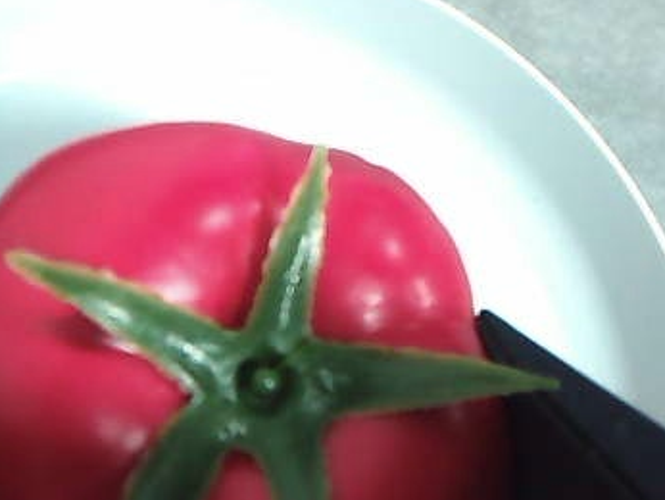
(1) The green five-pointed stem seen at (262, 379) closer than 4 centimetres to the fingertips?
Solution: Yes
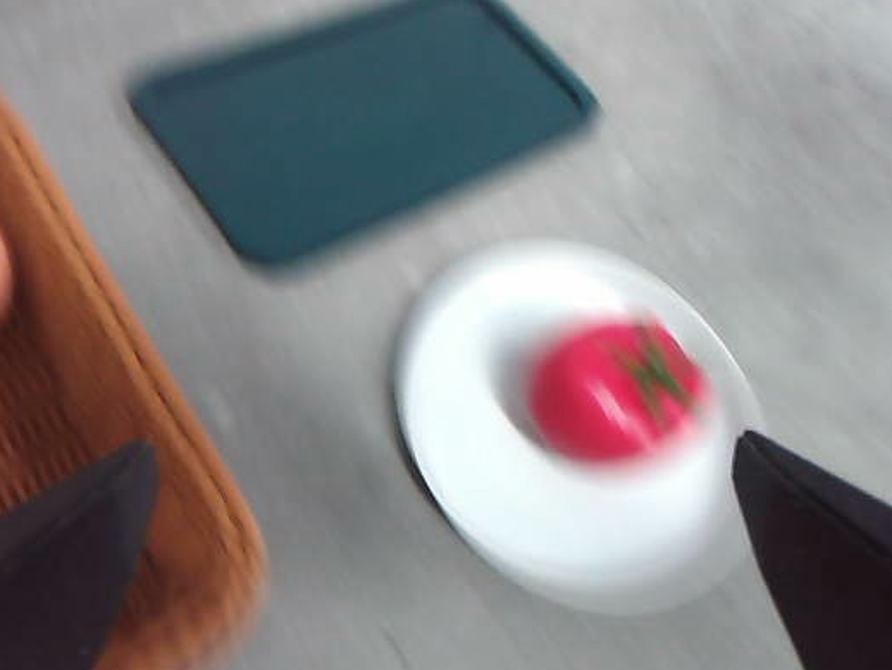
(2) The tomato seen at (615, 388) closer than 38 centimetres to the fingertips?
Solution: Yes
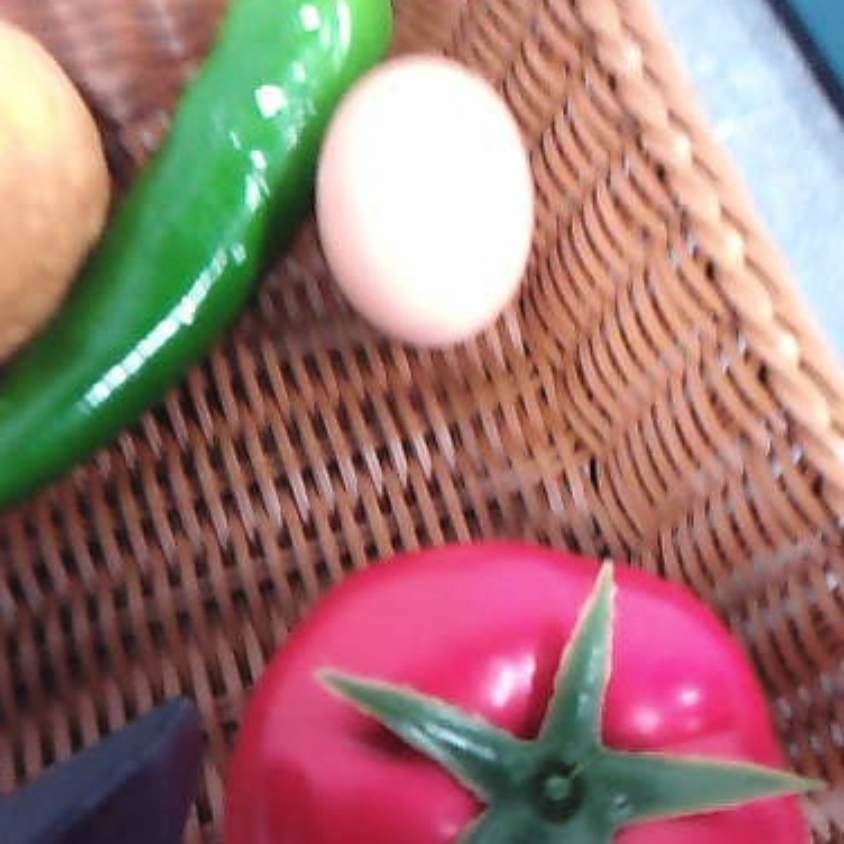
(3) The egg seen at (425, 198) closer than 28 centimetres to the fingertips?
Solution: Yes
